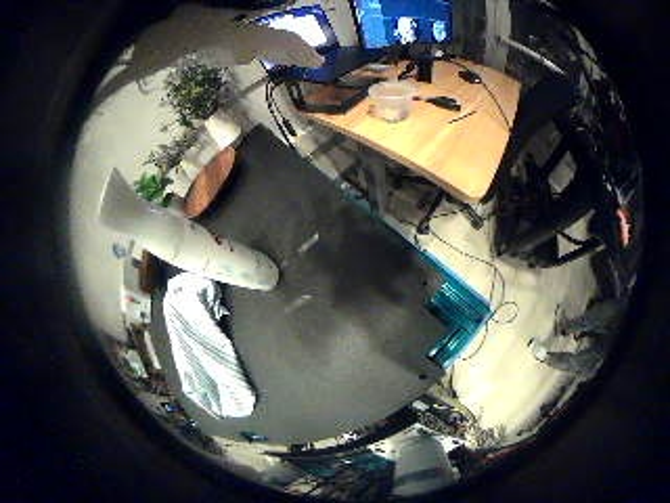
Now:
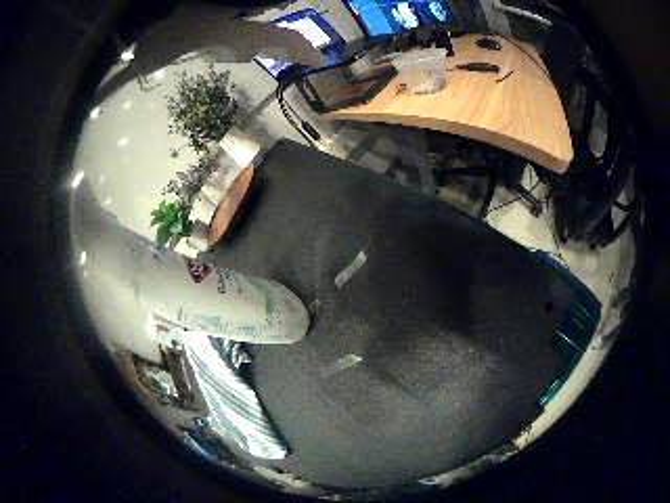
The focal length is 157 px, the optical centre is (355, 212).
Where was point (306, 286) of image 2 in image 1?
[277, 252]
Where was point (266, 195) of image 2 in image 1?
[244, 180]
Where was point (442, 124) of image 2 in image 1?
[390, 152]
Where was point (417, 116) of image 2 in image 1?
[374, 140]
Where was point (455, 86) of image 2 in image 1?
[414, 119]
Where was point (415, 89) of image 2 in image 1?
[382, 113]
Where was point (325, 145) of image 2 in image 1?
[298, 137]
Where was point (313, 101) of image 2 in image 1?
[295, 98]
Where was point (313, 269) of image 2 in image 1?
[282, 241]
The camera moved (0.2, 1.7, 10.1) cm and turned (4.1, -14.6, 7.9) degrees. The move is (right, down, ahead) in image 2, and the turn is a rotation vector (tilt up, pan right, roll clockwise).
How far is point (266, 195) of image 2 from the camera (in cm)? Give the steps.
Same point in image 1: (244, 180)
Lens distortion: too large to triangulate
Depth by eye: about 33.9 cm
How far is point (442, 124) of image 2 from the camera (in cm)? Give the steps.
Same point in image 1: (390, 152)
Lens distortion: too large to triangulate
Depth by eye: about 21.3 cm
